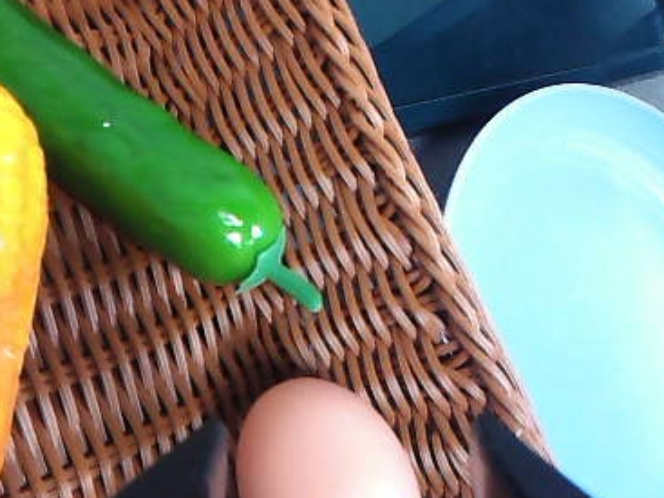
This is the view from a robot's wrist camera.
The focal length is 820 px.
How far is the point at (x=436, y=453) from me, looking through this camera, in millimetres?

227 mm.

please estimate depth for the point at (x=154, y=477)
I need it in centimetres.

10.5 cm.

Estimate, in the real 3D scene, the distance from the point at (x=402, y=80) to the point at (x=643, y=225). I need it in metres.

0.135 m.

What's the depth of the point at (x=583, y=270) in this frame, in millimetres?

337 mm.

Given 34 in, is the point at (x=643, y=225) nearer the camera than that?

Yes.

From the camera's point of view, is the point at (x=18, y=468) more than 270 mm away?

No.

